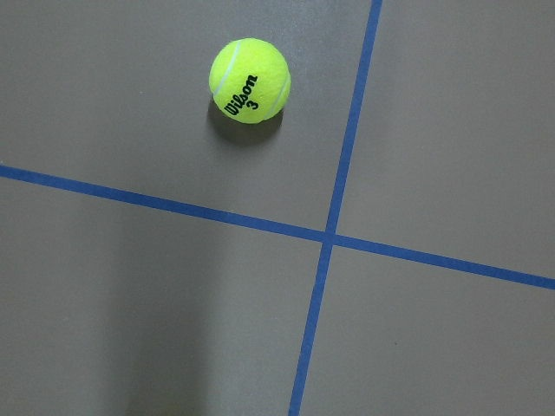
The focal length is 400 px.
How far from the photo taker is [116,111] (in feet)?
1.199

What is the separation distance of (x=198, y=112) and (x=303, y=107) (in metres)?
0.097

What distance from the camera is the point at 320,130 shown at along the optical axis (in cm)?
37.6

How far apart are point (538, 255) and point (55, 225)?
0.451m

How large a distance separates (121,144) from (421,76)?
0.944 feet

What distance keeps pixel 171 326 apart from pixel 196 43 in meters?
0.260

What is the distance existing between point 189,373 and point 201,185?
0.170m

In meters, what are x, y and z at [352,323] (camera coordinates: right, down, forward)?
(0.070, 0.107, 0.371)

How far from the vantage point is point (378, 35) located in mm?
383

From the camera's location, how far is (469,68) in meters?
0.389

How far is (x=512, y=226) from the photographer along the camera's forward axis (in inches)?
15.14

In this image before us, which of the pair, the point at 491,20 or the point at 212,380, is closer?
the point at 212,380

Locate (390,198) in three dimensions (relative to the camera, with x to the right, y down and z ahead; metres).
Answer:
(0.108, -0.009, 0.378)

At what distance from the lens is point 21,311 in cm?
35.3

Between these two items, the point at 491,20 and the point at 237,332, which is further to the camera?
the point at 491,20

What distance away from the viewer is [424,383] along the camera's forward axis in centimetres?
37.2

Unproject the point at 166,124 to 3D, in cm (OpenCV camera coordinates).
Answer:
(-10.1, -7.6, 36.8)

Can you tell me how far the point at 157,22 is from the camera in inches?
14.61

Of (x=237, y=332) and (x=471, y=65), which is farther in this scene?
(x=471, y=65)

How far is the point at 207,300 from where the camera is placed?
36.4 cm

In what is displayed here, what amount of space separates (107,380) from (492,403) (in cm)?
35.5
